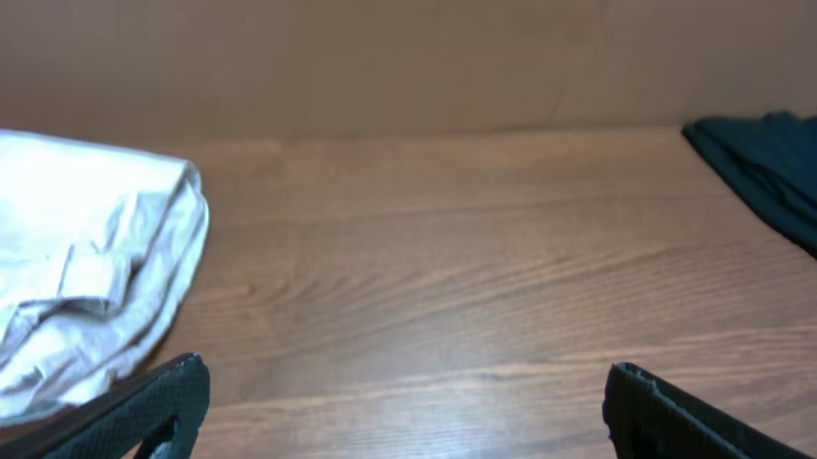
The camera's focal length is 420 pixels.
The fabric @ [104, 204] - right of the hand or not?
no
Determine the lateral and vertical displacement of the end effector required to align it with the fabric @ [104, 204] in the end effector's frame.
left by 27.6 centimeters; down by 7.0 centimeters
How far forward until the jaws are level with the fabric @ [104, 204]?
27.1 centimeters
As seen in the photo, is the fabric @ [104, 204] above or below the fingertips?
above
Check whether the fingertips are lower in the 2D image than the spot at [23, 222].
yes
